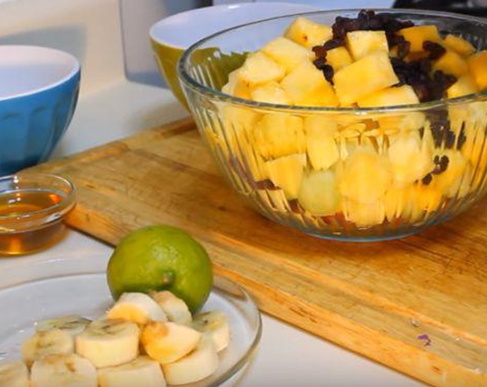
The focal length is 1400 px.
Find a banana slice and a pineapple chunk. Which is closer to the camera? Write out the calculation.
Banana slice: at (109, 342), depth ≈ 68.8 cm
Pineapple chunk: at (364, 78), depth ≈ 76.6 cm
Comparison: 68.8 < 76.6
Answer: banana slice
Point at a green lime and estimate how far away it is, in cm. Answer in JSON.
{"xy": [161, 265], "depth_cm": 74.1}
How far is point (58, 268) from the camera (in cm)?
82.1
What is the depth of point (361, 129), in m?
0.75
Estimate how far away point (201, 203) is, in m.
0.89
